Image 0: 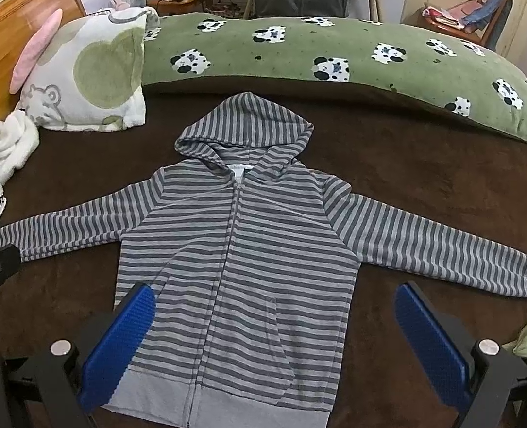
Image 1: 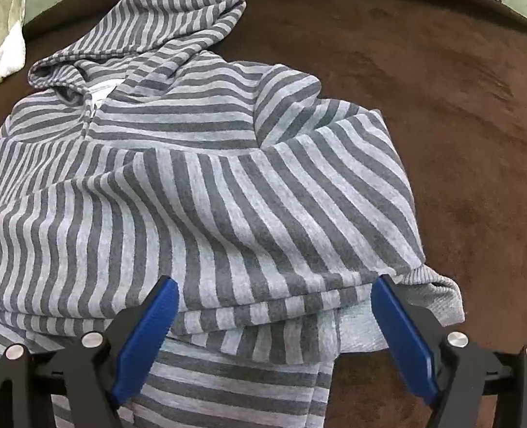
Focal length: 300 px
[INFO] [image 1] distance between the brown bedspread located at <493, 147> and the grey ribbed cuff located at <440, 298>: 19 centimetres.
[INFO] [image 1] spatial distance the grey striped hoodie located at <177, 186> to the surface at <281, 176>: 6 centimetres.
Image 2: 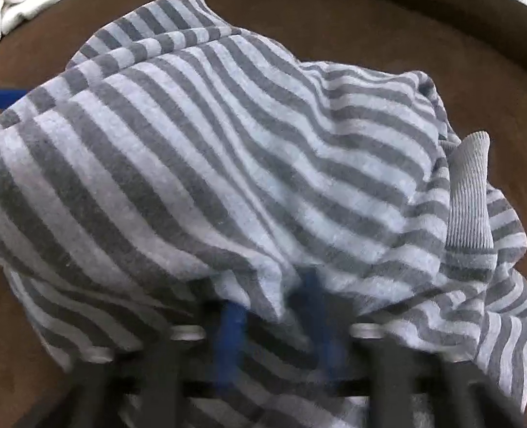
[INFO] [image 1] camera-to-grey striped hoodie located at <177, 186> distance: 18 centimetres.
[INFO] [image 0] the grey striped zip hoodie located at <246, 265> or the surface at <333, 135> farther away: The surface at <333, 135>.
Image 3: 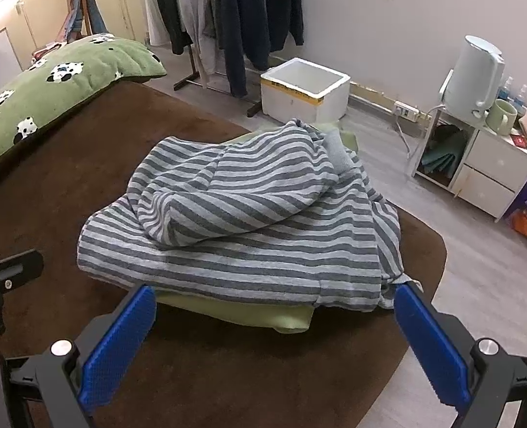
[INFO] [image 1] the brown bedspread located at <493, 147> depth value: 23 centimetres.
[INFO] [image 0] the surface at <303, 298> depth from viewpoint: 49 centimetres.
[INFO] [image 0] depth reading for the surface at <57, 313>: 47 centimetres.
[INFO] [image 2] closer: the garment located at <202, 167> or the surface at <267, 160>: The garment located at <202, 167>.
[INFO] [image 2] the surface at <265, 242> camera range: 10 centimetres.
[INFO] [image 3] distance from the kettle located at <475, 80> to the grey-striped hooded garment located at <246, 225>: 83 centimetres.
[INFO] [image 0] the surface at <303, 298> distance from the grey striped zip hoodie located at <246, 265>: 12 centimetres.
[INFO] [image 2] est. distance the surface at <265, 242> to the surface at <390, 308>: 6 centimetres.
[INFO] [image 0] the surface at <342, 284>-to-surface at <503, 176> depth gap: 12 centimetres.
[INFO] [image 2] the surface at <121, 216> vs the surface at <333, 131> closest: The surface at <121, 216>.
